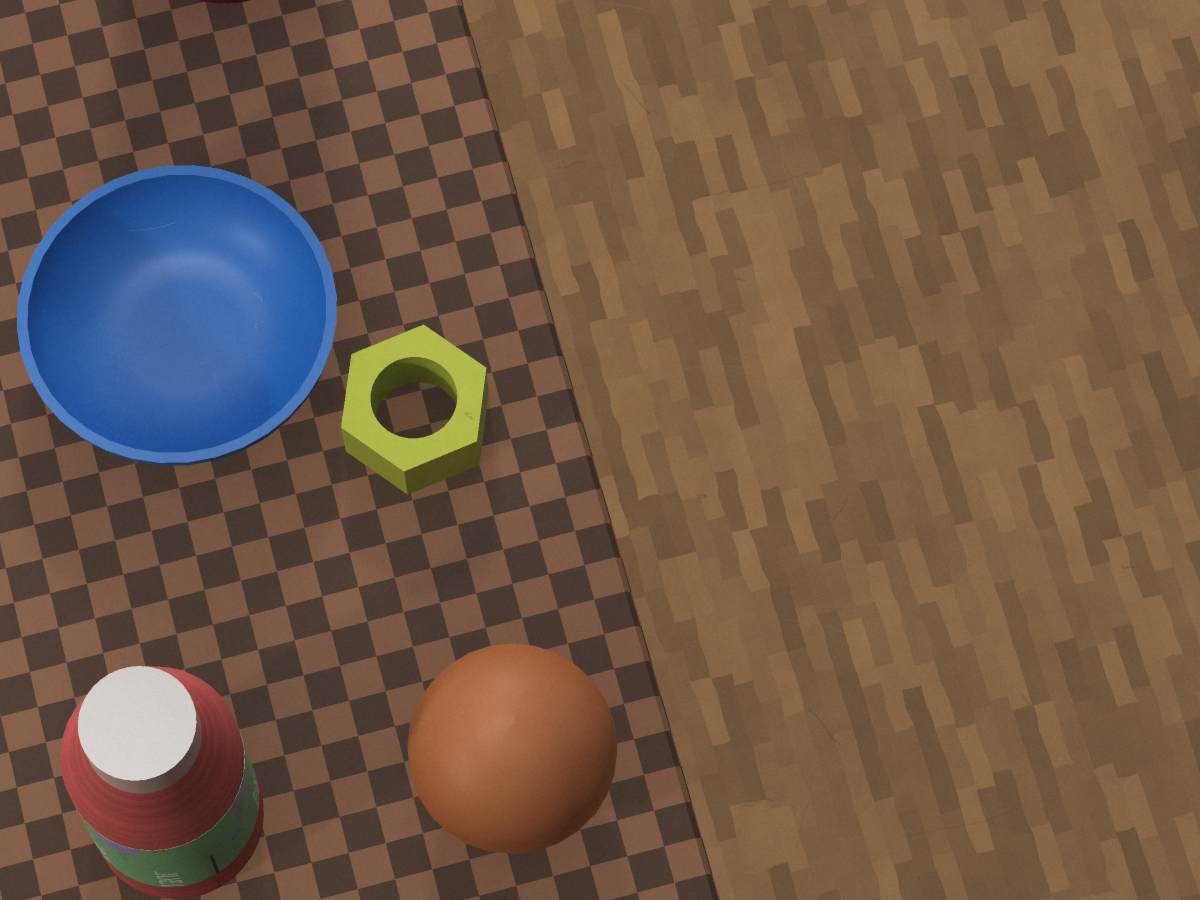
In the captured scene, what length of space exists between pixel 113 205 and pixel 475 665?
184 mm

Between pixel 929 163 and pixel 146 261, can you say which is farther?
pixel 929 163

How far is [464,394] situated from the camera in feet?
3.516

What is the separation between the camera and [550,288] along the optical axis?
1.822 metres

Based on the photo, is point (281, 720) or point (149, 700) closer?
point (149, 700)

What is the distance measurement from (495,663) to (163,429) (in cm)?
13.5

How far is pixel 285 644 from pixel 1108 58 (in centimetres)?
89.6

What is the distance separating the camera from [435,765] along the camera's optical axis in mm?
1009

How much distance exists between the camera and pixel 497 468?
42.75 inches

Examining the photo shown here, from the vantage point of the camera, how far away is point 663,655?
1.761m

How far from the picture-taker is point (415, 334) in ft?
3.536

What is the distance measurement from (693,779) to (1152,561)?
239mm

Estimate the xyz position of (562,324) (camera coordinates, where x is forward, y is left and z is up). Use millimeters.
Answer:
(1816, 18, 60)

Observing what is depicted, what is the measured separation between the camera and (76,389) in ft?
3.557

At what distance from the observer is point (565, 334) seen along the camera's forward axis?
181.4 cm

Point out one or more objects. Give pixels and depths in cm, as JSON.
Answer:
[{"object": "nut", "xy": [403, 368], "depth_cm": 108.3}, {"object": "ball", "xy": [512, 748], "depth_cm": 100.0}]

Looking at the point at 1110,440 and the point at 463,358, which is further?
the point at 1110,440

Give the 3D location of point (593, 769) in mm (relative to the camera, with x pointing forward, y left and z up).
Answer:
(1011, 2, -85)
